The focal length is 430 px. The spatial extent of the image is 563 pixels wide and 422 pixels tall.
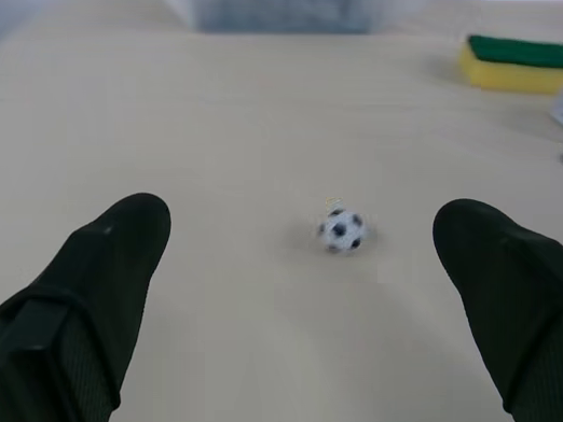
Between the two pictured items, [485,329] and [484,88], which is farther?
[484,88]

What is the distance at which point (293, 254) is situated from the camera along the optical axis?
0.22 metres

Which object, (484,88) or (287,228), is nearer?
(287,228)

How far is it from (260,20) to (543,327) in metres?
0.50

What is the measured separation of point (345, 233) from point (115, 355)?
163 millimetres

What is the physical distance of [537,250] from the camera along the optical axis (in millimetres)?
73

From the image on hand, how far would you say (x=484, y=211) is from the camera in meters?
0.09

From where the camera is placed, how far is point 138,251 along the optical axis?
86 mm

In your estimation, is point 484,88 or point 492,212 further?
point 484,88

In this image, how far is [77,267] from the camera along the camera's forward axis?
0.219 ft

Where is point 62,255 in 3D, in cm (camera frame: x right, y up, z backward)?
(-3.6, -0.7, -6.9)

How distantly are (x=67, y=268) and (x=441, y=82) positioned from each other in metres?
0.42

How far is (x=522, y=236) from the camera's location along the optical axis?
3.05 inches

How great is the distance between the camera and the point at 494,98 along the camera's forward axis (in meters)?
0.39

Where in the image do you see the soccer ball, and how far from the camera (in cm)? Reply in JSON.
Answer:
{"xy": [341, 230], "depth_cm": 22.2}

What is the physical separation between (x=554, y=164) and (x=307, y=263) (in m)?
0.21

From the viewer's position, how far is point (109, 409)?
7.2cm

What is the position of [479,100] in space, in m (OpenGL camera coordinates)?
(0.180, 0.101, -0.384)
